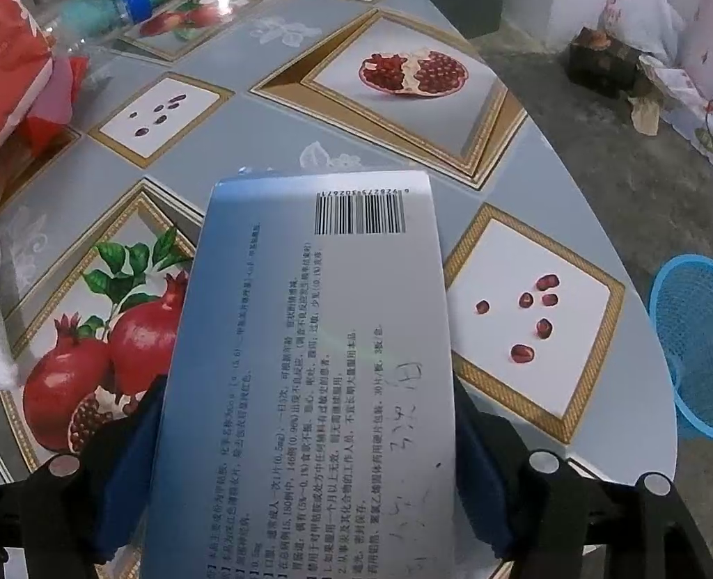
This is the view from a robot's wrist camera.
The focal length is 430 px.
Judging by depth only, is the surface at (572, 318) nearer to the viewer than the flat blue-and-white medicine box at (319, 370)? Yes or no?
No.

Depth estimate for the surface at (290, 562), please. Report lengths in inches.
2.9 in.

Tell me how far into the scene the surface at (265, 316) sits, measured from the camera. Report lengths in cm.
10.4 cm.

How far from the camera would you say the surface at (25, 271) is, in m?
0.156 m.

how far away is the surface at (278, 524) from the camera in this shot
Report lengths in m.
0.078 m.

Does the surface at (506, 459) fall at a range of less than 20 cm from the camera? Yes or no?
Yes.

